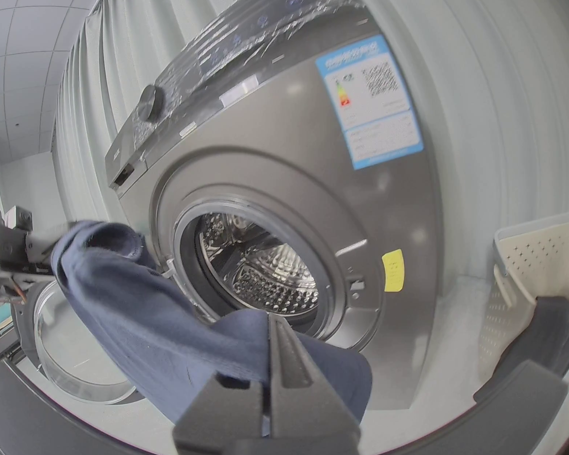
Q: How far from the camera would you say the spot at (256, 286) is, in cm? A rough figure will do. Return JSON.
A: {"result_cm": 56}
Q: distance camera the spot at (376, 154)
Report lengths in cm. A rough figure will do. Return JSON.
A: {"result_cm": 16}
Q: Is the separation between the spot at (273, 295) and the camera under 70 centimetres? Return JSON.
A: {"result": true}
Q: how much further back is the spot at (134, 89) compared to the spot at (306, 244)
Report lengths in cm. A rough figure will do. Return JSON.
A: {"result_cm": 44}
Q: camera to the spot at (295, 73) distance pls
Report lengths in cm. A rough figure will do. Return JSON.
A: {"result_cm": 15}
